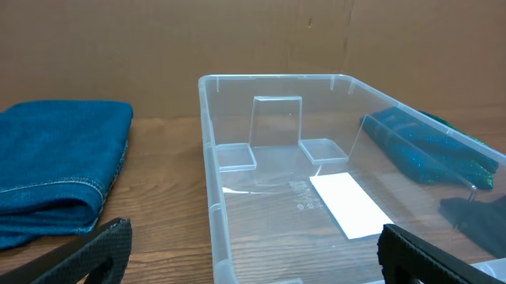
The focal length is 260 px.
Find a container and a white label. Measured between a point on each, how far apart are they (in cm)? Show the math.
Container: at (296, 127), depth ≈ 48.6 cm
White label: at (360, 218), depth ≈ 34.0 cm
Difference in the image plane ≈ 14.4 cm
Depth difference = 48.6 − 34.0 = 14.6 cm
Total distance = √(difference in the image plane² + depth difference²) = √(14.4² + 14.6²) = 20.5 cm
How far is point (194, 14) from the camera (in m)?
0.509
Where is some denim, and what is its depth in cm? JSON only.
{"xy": [64, 136], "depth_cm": 38.4}
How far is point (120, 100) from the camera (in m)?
0.559
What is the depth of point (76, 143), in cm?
36.7
